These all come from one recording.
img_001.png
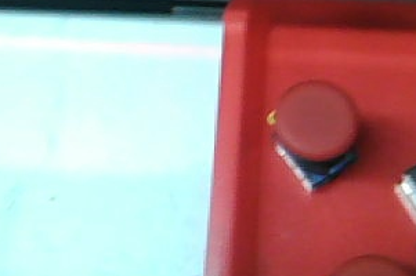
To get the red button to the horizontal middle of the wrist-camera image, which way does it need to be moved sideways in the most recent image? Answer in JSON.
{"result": "left"}

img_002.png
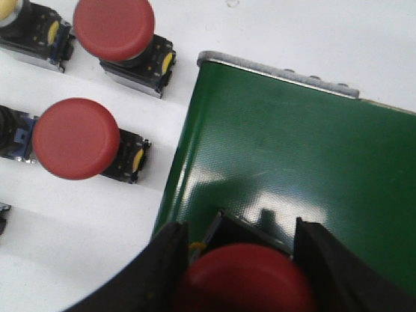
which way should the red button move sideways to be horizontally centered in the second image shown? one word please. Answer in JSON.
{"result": "right"}

